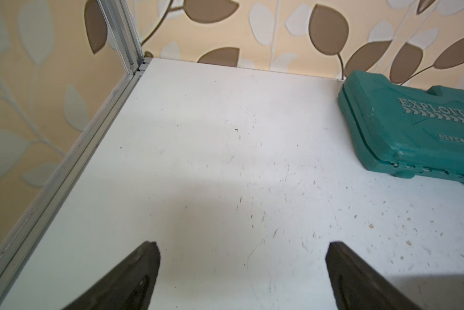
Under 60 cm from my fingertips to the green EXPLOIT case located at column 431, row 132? yes
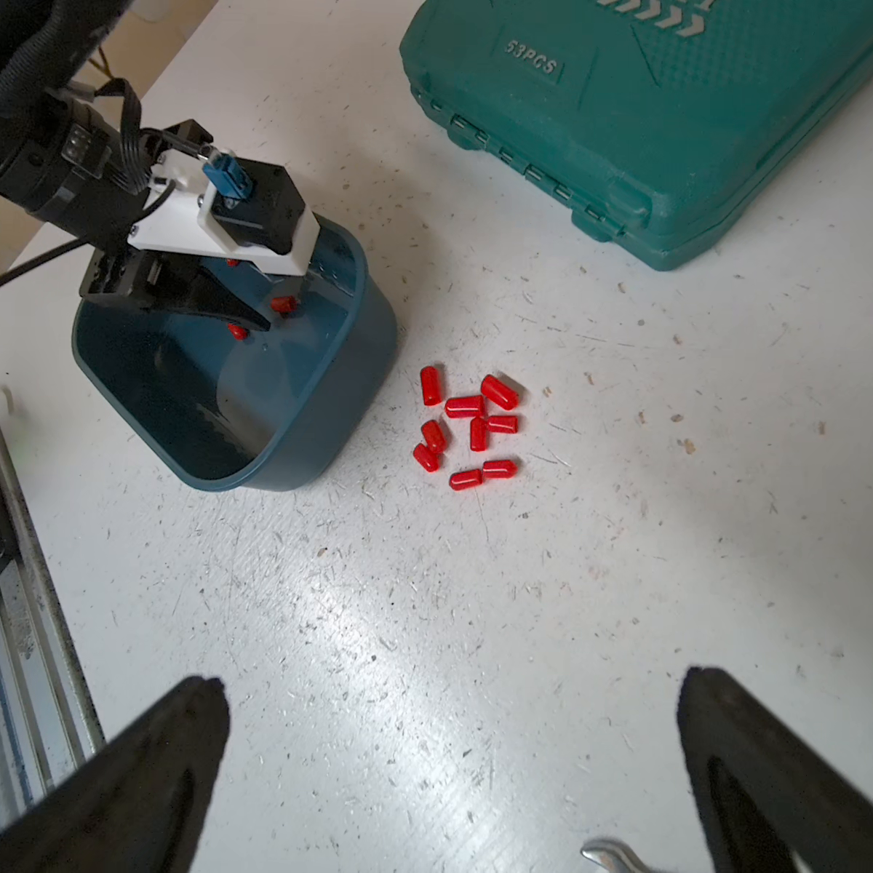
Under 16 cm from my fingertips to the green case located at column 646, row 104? no
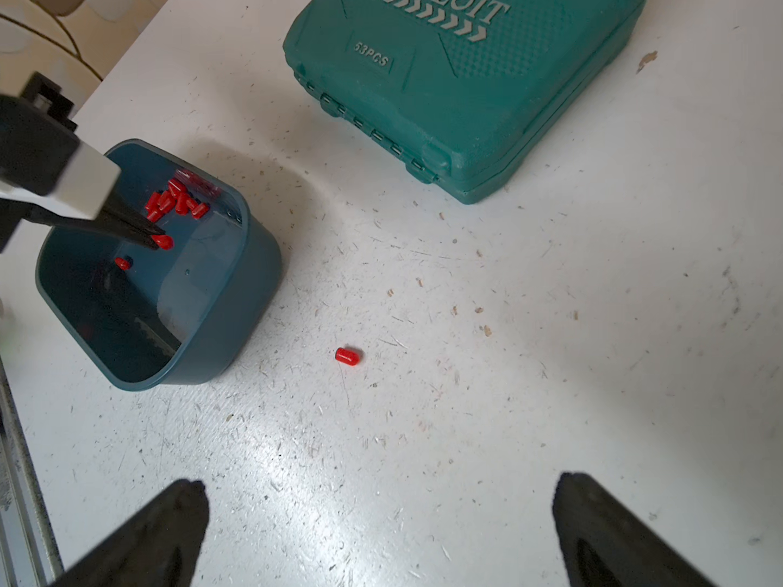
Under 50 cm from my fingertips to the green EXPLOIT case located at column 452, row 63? yes
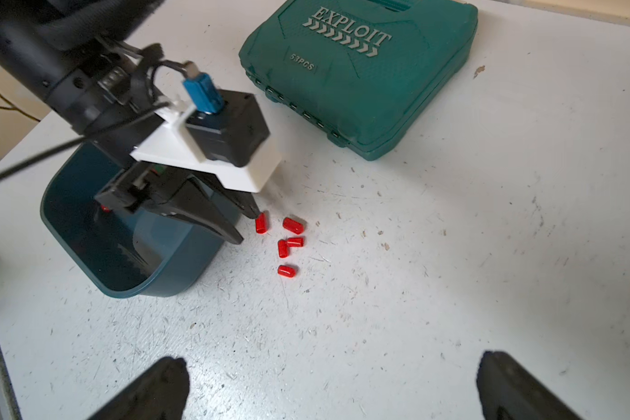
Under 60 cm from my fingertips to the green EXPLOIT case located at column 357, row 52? yes
